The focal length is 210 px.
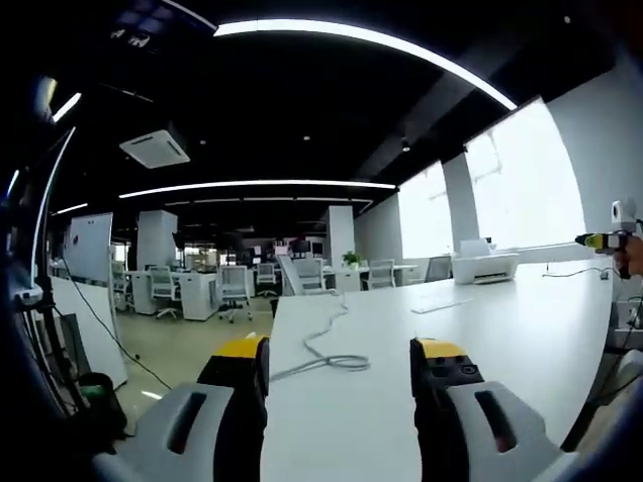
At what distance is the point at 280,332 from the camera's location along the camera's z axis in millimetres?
512

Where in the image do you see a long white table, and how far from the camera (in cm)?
(503,343), 25.8 cm

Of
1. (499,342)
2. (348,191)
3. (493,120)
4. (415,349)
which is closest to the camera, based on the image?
(415,349)

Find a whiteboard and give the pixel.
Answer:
(89,247)

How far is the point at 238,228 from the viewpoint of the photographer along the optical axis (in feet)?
17.930

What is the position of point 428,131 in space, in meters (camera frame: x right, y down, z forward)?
(1.671, -1.755, 2.756)

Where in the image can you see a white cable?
(327, 359)

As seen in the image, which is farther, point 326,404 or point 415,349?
point 326,404

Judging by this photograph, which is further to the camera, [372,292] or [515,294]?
[372,292]

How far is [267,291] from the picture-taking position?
522.0 cm

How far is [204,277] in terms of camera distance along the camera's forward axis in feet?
10.399

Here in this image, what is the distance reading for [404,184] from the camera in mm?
4607

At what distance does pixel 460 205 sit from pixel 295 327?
3.464m

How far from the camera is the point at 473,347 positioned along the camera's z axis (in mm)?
290

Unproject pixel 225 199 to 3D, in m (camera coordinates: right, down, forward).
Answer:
(-2.487, -1.066, 5.051)

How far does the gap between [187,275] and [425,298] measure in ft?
10.977

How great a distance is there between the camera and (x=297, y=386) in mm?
256

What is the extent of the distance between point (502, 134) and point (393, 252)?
3753 mm

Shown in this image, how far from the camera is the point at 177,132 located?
212.5cm

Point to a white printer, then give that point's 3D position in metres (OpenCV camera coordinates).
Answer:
(484,267), at (0.942, 0.153, 0.960)

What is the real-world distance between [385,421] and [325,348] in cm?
25.5
